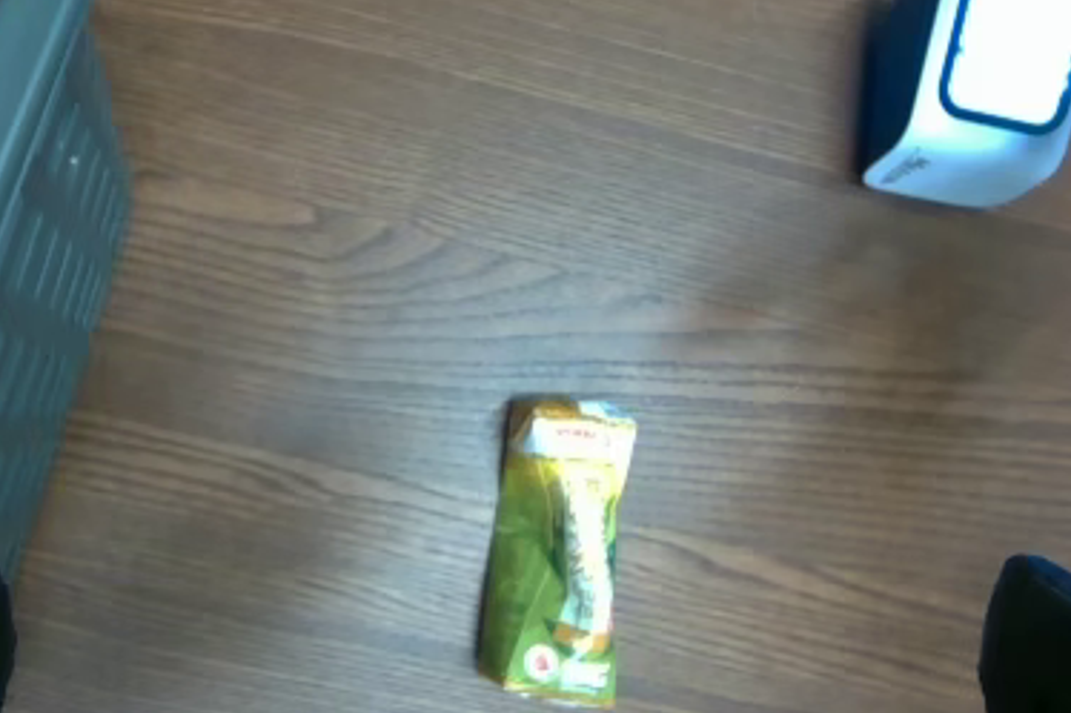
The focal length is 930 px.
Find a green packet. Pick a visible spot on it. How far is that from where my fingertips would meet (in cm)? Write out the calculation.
Where the fingertips would meet: at (474, 607), depth ≈ 9.5 cm
Green packet: at (545, 642), depth ≈ 41.4 cm
Ahead = object depth − fingertip depth = 41.4 − 9.5 = 31.9 cm
Right of the fingertips ≈ 2.8 cm
Down from the fingertips ≈ 12.9 cm
Straight-line distance = √(ahead² + right² + down²) = √(31.9² + 2.8² + 12.9²) = 34.5 cm
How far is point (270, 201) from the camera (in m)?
0.47
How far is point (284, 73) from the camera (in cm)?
48.0
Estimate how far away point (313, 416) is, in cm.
45.3
